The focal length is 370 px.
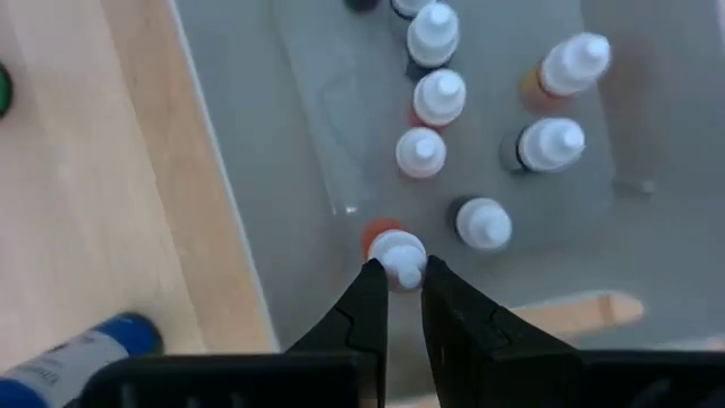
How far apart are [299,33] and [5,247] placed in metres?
0.190

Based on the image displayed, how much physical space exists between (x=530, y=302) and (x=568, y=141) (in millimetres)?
67

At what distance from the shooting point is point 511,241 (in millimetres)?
157

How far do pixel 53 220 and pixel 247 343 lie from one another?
0.119 metres

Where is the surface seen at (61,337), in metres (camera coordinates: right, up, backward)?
(-0.162, -0.069, -0.193)

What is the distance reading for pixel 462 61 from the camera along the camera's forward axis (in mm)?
161

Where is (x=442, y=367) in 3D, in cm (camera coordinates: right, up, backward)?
(1.8, -3.6, -8.3)

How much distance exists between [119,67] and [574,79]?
0.664 feet

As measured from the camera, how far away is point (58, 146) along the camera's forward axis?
183 mm

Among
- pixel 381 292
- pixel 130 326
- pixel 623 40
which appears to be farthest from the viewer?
pixel 130 326

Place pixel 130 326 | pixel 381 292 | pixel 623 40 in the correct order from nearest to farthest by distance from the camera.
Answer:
pixel 381 292
pixel 623 40
pixel 130 326

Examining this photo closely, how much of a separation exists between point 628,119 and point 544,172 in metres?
0.038

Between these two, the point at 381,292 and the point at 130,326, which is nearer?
the point at 381,292

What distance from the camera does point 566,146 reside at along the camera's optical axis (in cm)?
13.8

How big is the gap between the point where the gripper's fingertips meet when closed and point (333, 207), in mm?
69

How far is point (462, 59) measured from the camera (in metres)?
0.160

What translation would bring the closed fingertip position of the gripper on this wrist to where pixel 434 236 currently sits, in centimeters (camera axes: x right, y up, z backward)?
(2.0, 0.7, -5.1)

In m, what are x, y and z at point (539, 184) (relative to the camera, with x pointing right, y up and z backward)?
(0.075, 0.010, -0.156)

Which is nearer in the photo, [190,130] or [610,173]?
[610,173]

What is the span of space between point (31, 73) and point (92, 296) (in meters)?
0.116

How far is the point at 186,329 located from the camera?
7.38 inches

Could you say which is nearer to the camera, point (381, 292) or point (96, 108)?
point (381, 292)

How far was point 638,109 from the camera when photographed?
0.146 meters

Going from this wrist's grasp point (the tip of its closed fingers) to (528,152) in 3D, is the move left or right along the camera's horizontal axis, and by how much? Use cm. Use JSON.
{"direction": "right", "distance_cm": 5.4}

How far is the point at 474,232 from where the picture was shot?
14.4cm

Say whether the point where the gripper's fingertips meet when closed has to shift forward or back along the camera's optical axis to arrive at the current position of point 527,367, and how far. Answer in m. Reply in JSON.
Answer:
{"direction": "back", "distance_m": 0.061}

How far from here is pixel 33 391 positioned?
0.125 meters
